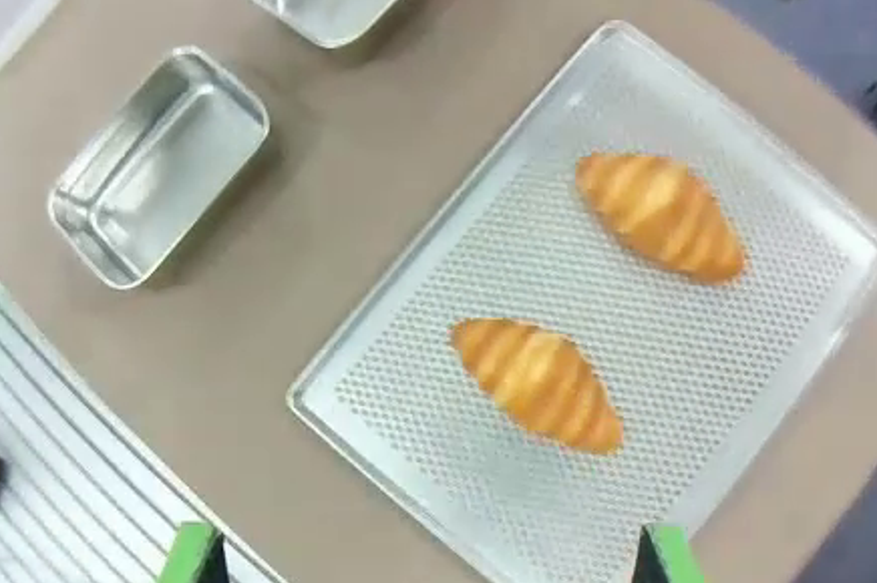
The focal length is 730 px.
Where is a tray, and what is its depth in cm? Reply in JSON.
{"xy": [741, 399], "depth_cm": 52.5}
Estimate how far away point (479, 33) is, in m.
0.575
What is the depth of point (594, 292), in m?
0.545
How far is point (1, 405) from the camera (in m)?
0.742
